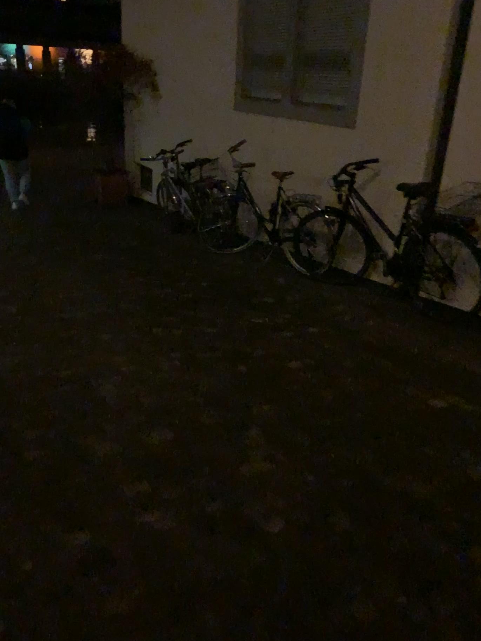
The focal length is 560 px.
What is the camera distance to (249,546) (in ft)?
5.94

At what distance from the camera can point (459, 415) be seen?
270cm

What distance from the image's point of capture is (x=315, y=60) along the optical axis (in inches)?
184

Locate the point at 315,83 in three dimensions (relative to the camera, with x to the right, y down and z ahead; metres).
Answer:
(0.64, -2.03, 4.73)

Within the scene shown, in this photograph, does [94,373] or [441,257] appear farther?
[441,257]

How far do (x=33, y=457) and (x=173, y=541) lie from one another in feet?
2.48

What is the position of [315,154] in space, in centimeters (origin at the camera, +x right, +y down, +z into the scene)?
(67, -148, 494)

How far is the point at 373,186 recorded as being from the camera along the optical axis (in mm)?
4489

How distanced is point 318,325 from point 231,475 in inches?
73.2

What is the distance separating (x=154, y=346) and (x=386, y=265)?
2143 millimetres

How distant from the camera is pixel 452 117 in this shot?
147 inches

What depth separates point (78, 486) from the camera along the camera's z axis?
2070mm

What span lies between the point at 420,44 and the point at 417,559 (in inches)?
138

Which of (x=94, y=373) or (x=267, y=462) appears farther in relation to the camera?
(x=94, y=373)

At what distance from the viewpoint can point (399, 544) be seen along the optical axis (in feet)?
6.02

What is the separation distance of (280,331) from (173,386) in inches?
42.3

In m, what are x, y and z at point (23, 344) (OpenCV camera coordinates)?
(-1.30, 0.14, 3.32)

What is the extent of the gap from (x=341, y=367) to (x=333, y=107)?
2.52 meters

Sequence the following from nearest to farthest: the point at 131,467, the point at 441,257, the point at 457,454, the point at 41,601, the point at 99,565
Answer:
the point at 41,601 < the point at 99,565 < the point at 131,467 < the point at 457,454 < the point at 441,257

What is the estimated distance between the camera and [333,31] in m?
4.45

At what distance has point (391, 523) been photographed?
6.34 ft

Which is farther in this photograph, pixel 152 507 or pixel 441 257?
pixel 441 257

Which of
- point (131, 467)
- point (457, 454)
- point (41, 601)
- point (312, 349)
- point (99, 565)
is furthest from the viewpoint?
point (312, 349)
